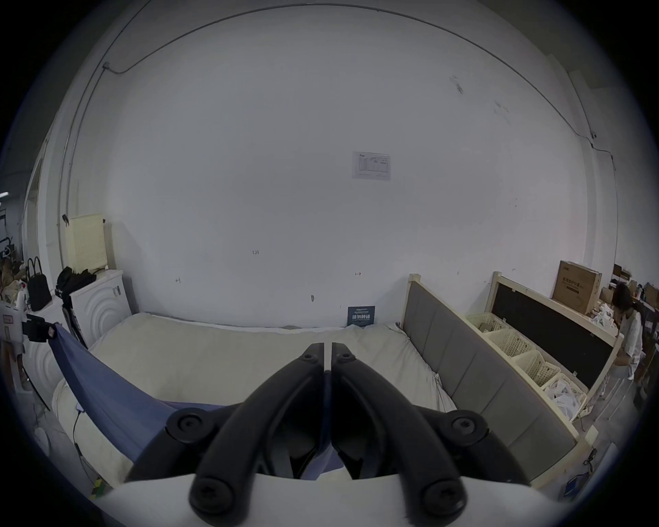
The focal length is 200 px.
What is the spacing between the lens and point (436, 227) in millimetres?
1092

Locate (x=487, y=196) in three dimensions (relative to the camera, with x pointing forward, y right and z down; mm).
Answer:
(1048, 1139, -484)

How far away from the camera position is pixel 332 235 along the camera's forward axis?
42.69 inches

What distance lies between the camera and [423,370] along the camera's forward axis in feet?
2.337

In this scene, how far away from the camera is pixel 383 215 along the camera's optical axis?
106.6 cm

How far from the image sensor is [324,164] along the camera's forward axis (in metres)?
0.987

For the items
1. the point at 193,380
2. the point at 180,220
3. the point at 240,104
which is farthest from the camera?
the point at 180,220

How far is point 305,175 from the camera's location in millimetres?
999

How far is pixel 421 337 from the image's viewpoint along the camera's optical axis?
859 millimetres

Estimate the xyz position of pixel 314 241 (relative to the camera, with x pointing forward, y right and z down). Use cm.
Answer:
(108.7, -8.6, -12.8)

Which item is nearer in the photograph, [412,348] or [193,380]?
[193,380]

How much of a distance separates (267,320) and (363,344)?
2.066 feet

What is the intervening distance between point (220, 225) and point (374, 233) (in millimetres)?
917

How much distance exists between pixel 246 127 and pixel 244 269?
869 mm

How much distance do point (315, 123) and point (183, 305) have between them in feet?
4.900

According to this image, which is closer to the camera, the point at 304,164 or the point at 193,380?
the point at 193,380

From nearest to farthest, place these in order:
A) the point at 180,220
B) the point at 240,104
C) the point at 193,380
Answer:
the point at 193,380
the point at 240,104
the point at 180,220

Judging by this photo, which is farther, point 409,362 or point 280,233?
point 280,233

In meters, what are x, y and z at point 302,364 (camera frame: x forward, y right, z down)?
(0.085, -0.013, 0.048)

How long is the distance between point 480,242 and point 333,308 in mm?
1151

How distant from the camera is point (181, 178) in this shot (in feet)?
3.115

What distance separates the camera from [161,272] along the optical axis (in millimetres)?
1088

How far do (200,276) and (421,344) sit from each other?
1372 mm
